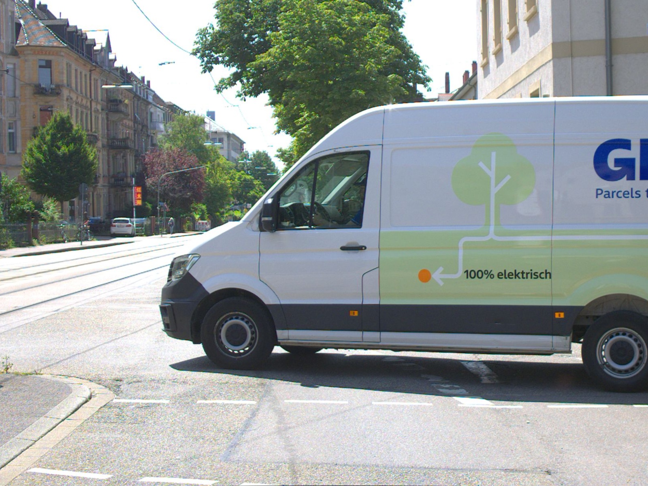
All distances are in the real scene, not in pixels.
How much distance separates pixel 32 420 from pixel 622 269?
511cm

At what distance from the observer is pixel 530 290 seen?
1214 cm

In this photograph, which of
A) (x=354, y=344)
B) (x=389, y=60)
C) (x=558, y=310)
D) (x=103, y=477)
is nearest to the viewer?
(x=103, y=477)

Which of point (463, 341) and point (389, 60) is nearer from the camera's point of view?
point (463, 341)

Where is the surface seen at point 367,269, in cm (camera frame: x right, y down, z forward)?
(40, 24, 1273)

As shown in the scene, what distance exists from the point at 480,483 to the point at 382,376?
16.1 ft

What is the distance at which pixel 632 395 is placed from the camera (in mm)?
11908

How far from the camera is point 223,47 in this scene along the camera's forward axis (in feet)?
200

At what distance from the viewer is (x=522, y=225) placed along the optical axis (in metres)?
12.2

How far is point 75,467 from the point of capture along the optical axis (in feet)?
27.7

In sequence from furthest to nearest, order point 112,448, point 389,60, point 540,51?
1. point 389,60
2. point 540,51
3. point 112,448

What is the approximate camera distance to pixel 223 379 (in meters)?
12.6

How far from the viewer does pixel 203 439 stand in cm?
949

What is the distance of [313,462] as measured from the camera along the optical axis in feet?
28.5

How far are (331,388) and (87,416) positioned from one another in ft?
8.63

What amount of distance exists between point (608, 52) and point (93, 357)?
11.8 metres

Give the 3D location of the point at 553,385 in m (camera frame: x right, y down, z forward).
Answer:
(2.09, 1.29, 12.63)

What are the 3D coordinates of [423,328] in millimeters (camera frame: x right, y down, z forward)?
(902, 766, 12545)

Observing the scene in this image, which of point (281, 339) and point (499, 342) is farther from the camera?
point (281, 339)

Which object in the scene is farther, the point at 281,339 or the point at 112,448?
the point at 281,339

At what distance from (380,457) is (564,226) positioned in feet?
13.0

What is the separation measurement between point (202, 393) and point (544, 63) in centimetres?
1520

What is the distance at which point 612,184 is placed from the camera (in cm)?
1196
